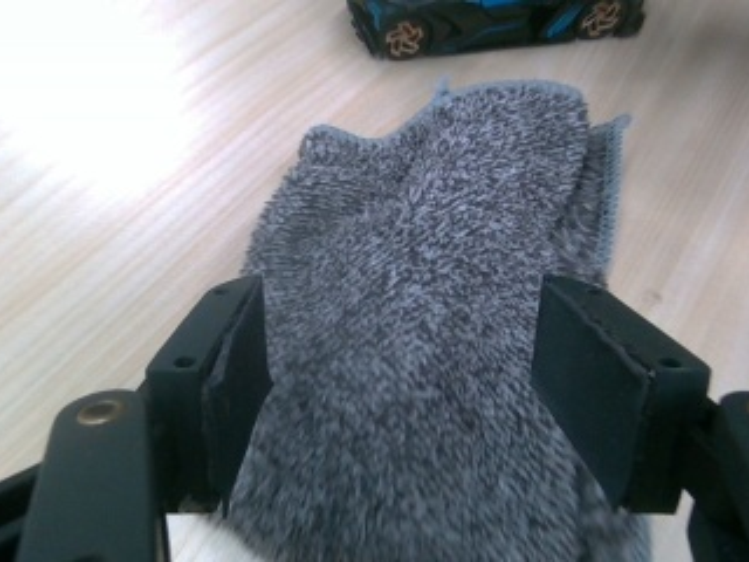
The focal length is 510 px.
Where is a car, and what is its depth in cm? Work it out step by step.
Location: (403, 29)
Endpoints: (356, 30), (640, 30)
Apparent size = 640 − 356 = 284 px
Physical size ≈ 13.4 cm
Depth = focal length × physical size ÷ apparent size = 510 × 13.4 ÷ 284 = 24.1 cm
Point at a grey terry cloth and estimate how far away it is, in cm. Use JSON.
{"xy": [410, 462], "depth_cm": 10.8}
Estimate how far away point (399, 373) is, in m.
0.12
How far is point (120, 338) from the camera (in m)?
0.17
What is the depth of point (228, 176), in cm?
20.5
